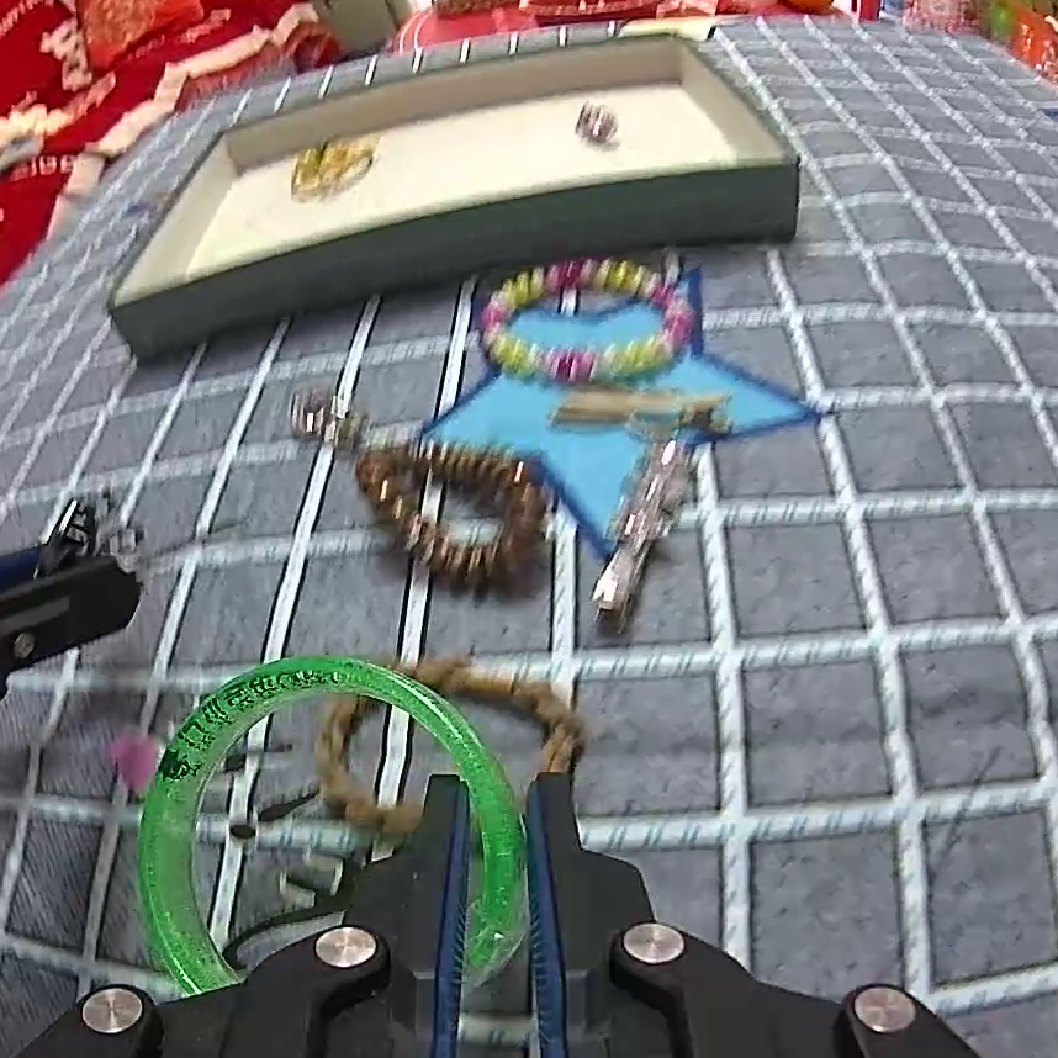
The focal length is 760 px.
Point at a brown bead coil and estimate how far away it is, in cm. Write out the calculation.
Position in the image: (390, 476)
Edges: (370, 503), (543, 528)
Size in the image = sqrt((543 - 370)**2 + (528 - 503)**2) = 175 px
Physical size ~ 4.7 cm
Distance = focal length * physical size / size in the image = 760 * 4.7 / 175 = 20.4 cm
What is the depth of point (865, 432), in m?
0.199
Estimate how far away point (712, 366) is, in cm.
22.5
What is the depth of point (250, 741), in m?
0.188
